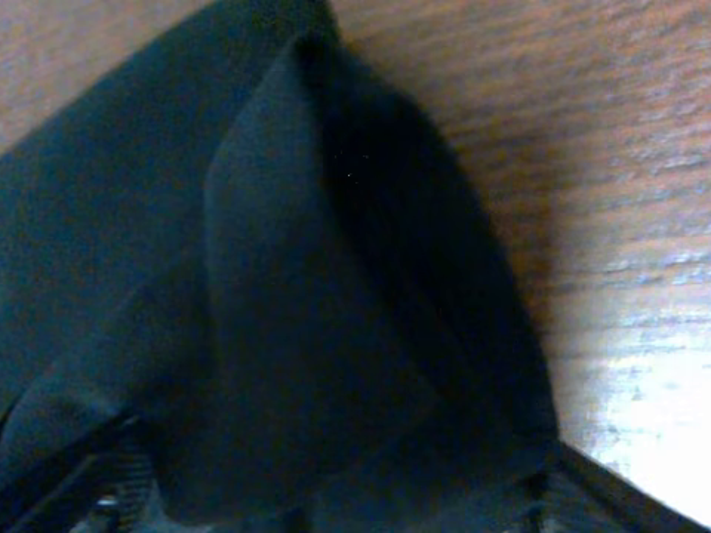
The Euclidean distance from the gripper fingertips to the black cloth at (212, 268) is 0.041m.
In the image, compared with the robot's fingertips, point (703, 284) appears higher.
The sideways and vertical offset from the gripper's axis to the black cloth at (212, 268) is 0.022m to the left and 0.029m up.
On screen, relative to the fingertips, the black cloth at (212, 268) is higher.
